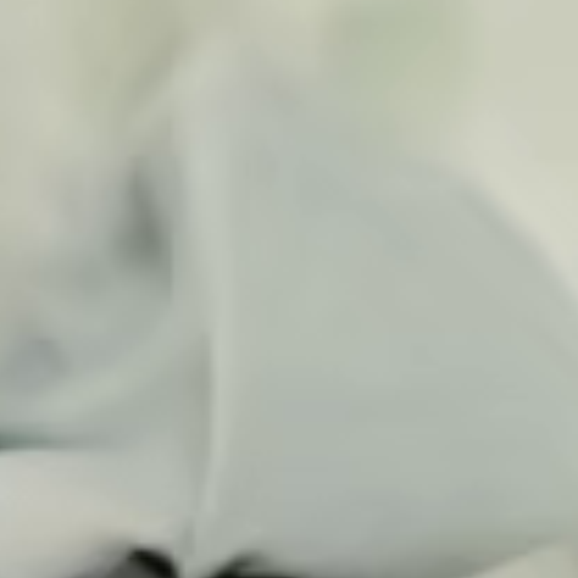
> Depth estimate for pixel (480, 47), please. No need to be exact.
Approximately 12 inches
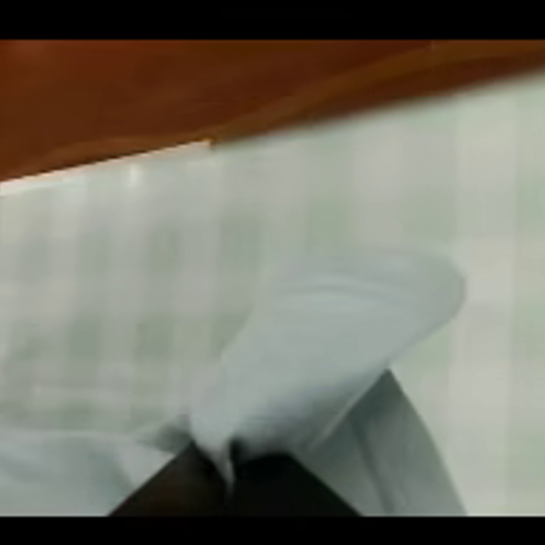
> Depth estimate for pixel (469, 466), please. No need to be exact.
Approximately 18 inches
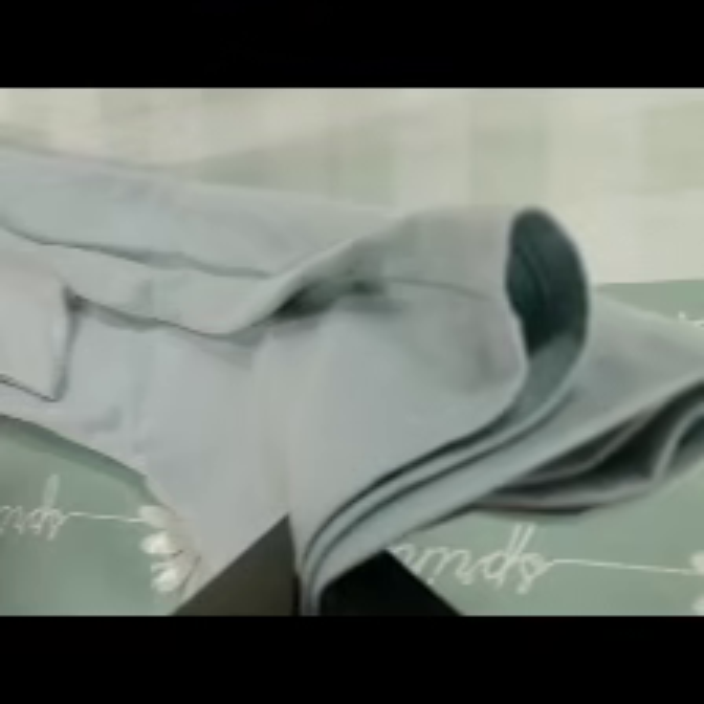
> Depth estimate for pixel (344, 209), please. No need to be exact.
Approximately 15 inches
